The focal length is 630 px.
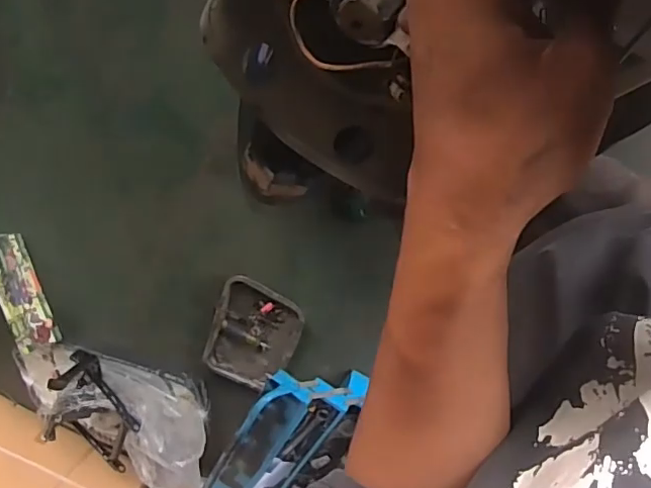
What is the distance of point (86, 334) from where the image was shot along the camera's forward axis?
1583 mm

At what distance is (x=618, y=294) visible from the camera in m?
0.367

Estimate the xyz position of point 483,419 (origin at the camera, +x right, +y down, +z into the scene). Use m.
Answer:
(0.074, 0.087, 0.292)

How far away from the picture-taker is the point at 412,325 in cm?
25.1

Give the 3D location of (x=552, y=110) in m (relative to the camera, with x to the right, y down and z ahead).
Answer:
(0.072, -0.043, 0.189)

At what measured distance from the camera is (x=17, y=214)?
1.512 m

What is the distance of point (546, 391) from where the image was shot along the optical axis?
33.9cm

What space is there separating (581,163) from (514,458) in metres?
0.177

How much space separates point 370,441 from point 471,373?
0.078 metres

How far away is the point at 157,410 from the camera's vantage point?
1434mm

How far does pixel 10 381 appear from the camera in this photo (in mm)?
1663

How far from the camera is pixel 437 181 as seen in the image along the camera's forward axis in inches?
8.52

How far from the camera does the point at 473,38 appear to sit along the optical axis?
0.185 metres

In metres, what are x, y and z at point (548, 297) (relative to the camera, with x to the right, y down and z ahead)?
(0.151, 0.038, 0.409)
